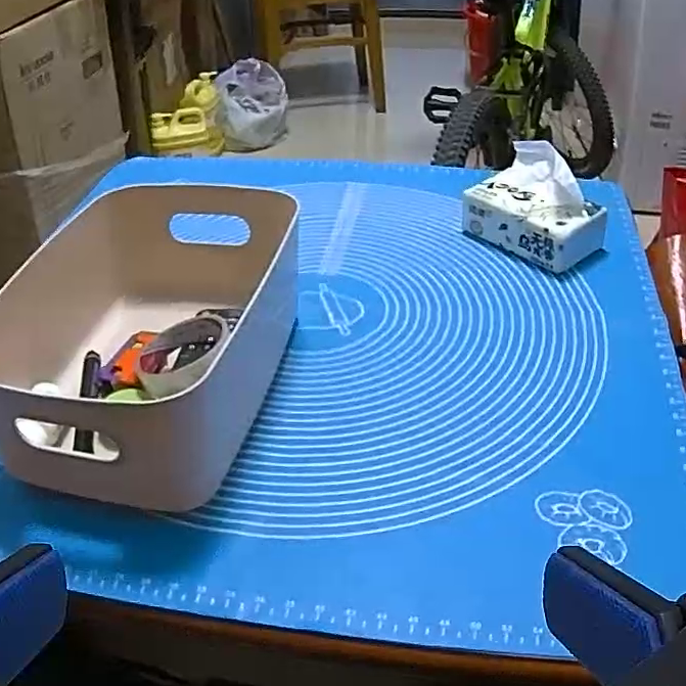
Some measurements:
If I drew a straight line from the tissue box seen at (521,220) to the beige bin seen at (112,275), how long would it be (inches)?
about 16.2 in

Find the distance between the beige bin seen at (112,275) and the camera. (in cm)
about 72.0 cm

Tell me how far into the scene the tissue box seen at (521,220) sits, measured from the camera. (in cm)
about 75.2 cm

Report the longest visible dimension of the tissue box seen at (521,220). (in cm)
about 15.5 cm

